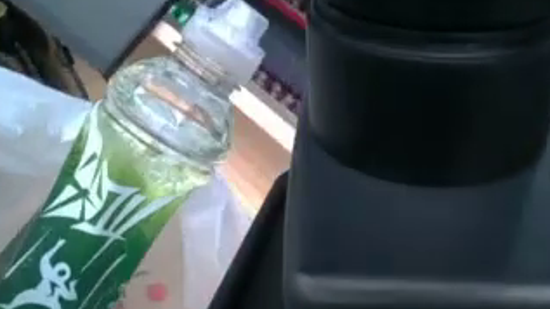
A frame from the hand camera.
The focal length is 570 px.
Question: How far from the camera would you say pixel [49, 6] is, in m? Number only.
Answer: 0.669

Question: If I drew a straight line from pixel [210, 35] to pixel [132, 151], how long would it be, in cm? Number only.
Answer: 6.9

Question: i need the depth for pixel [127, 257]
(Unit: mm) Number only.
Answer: 321

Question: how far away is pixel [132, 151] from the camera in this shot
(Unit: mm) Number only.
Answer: 298

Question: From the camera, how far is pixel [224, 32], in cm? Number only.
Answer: 29.8

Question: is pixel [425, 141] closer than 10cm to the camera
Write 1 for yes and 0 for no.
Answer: 1

